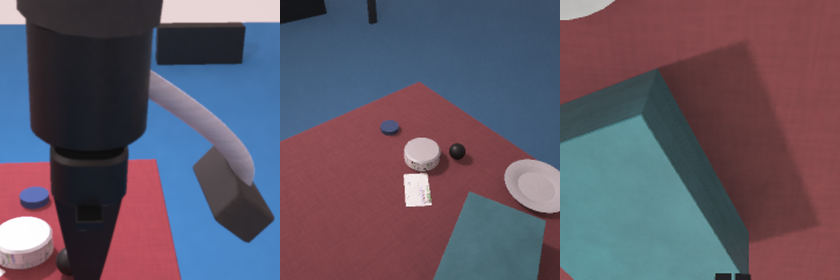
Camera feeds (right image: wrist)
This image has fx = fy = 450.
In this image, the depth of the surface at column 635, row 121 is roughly 30 cm.
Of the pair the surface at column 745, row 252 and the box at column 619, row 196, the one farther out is the surface at column 745, row 252.
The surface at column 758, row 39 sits 33 cm from the camera.
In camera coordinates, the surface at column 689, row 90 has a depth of 36 cm.
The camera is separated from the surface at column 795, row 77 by 34 cm.
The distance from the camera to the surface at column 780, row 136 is 37 cm.
